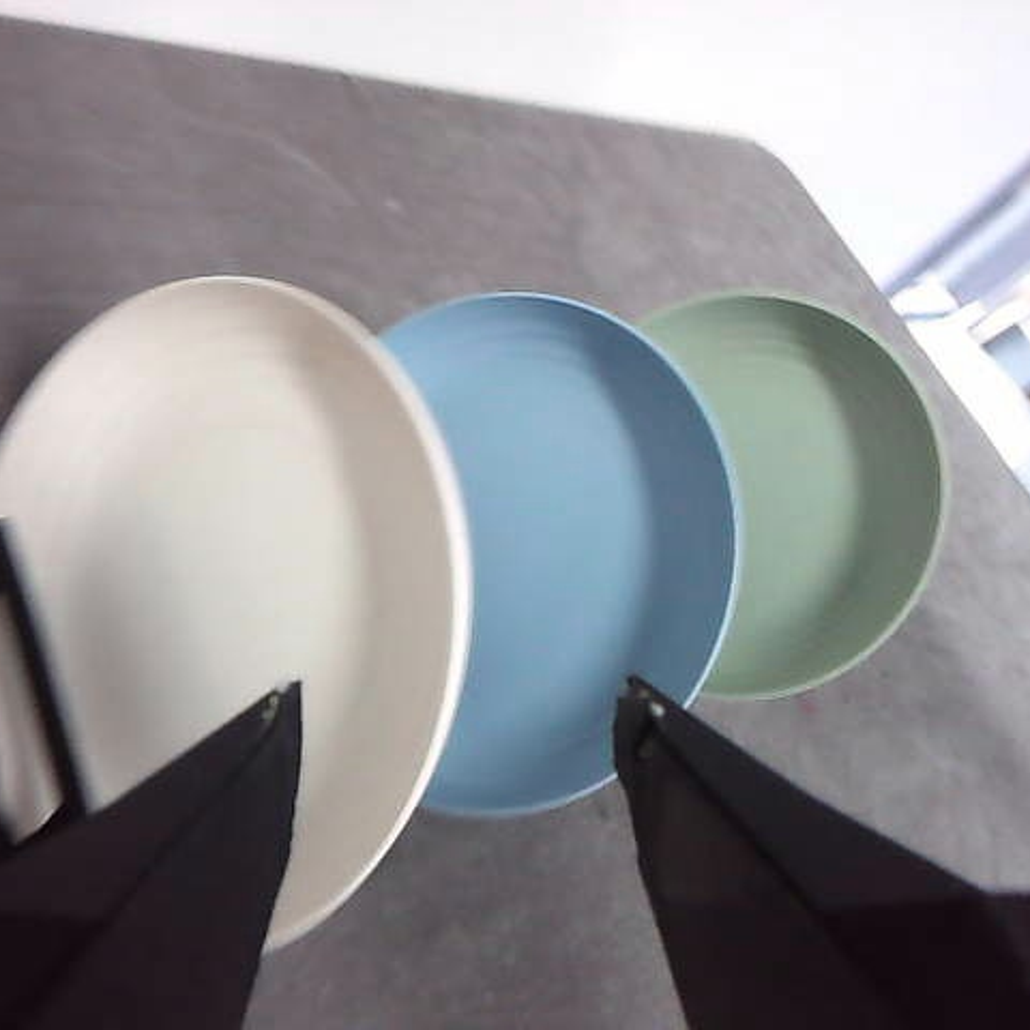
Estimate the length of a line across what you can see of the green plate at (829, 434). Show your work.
Real size: about 18.1 cm
Opposite edges: (776, 294), (840, 672)
Size in pixels = sqrt((840 - 776)^2 + (672 - 294)^2) = 383 px
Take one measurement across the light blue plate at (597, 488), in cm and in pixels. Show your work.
Real size: about 18.7 cm
Opposite edges: (547, 297), (593, 789)
Size in pixels = sqrt((593 - 547)^2 + (789 - 297)^2) = 494 px
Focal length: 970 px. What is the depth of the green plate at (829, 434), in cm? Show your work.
Distance from the camera = focal length * real size / size in pixels = 970 * 18.1 / 383 = 45.8 cm
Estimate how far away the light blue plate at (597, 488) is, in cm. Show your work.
Distance from the camera = focal length * real size / size in pixels = 970 * 18.7 / 494 = 36.7 cm
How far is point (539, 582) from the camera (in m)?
0.388
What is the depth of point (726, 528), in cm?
33.7
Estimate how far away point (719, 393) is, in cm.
49.8
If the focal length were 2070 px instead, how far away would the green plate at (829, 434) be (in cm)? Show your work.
Distance from the camera = focal length * real size / size in pixels = 2070 * 18.1 / 383 = 97.8 cm
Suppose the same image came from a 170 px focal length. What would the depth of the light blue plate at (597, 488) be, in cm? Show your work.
Distance from the camera = focal length * real size / size in pixels = 170 * 18.7 / 494 = 6.4 cm
